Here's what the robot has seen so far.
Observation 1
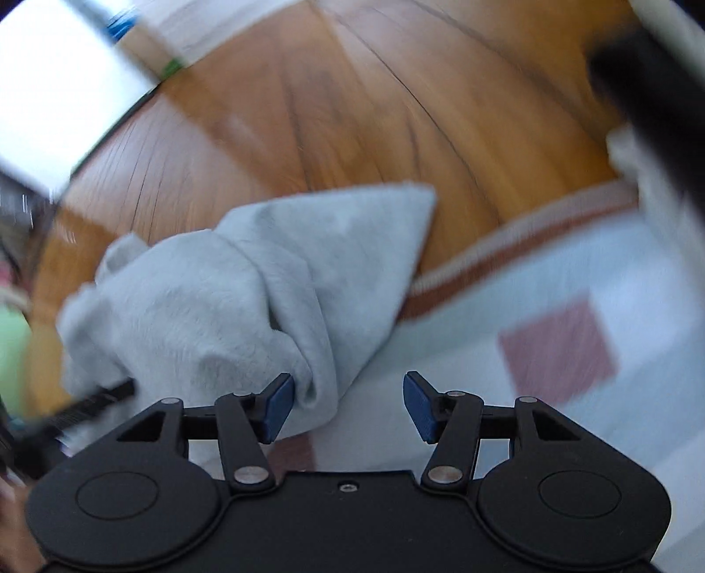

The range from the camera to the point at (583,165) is 7 inches.
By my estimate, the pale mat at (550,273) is 7 inches from the camera.
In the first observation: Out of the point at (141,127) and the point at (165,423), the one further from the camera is the point at (141,127).
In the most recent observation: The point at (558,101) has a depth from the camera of 8 inches.
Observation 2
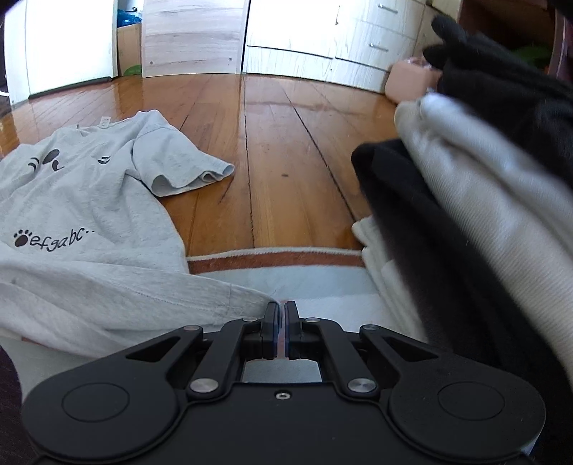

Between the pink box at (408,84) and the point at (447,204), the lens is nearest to the point at (447,204).
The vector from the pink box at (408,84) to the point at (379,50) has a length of 12 inches.
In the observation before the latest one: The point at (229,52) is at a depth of 25 inches.
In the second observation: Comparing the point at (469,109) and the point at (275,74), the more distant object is the point at (275,74).
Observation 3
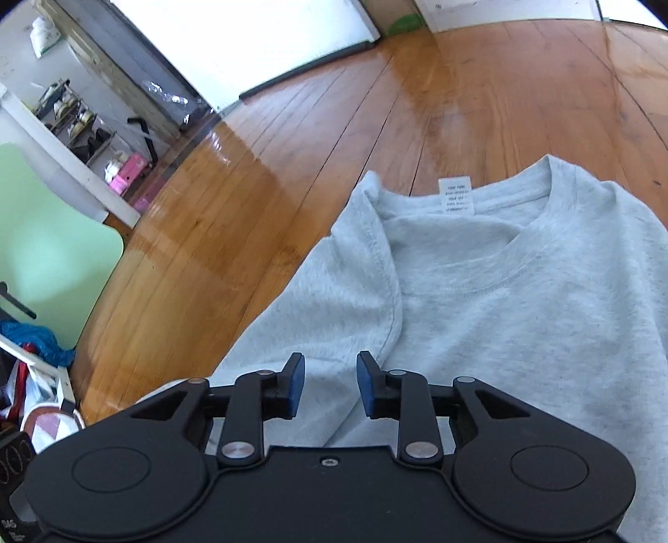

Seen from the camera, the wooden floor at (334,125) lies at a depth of 18 inches.
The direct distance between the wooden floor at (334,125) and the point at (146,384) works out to 18 inches.
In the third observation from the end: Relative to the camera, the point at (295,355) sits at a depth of 6 inches.
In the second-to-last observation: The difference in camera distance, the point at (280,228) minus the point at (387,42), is -25 inches.
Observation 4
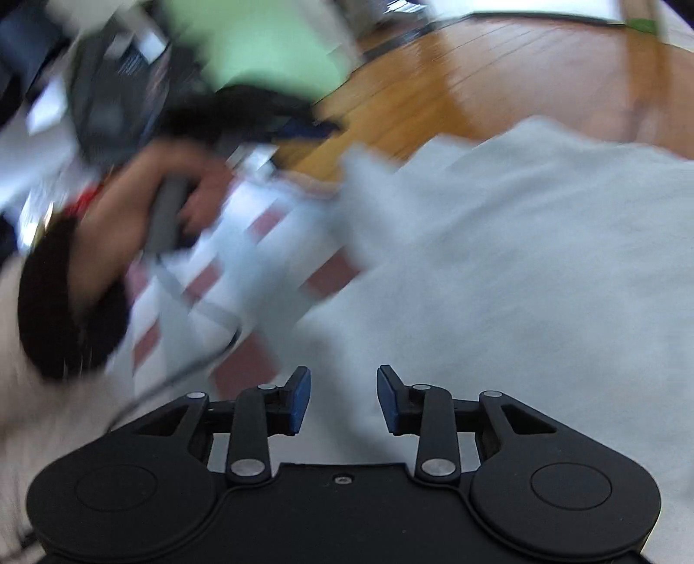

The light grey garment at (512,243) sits 8 inches from the camera.
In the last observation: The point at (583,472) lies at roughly 2 inches from the camera.
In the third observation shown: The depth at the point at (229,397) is 3 inches.
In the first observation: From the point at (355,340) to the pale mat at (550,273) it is 5 inches.
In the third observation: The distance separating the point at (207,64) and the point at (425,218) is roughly 56 inches.
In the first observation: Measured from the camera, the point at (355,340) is 8 inches away.
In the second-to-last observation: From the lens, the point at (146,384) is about 13 inches away.
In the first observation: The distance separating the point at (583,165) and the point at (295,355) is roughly 9 inches.
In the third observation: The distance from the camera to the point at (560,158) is 8 inches.
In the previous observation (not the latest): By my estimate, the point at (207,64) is 42 inches from the camera.
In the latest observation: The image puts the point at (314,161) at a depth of 18 inches.
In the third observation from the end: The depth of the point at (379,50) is 39 inches.
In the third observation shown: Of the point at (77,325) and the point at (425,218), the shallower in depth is the point at (425,218).
